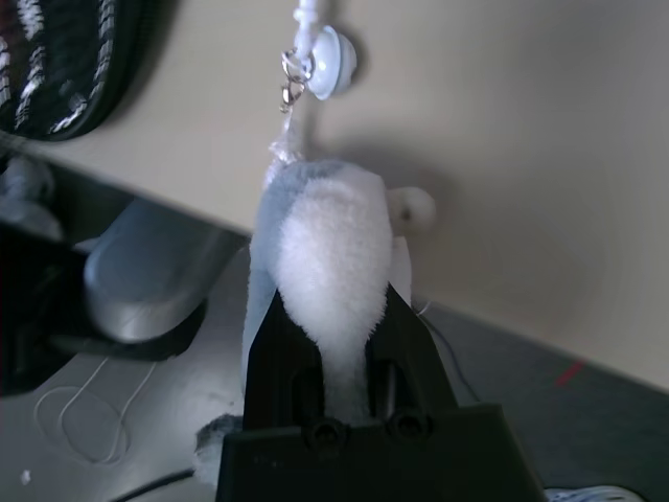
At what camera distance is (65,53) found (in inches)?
6.48

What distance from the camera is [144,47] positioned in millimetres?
173

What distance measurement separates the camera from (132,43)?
166mm

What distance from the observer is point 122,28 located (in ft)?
0.53

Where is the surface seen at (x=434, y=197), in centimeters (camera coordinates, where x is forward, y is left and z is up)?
(16.7, -4.3, 2.2)

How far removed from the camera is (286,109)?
16.7 centimetres

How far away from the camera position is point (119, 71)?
16.8 centimetres

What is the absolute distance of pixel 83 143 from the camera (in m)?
0.19

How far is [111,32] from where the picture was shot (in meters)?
0.16

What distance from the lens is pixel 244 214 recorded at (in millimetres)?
191
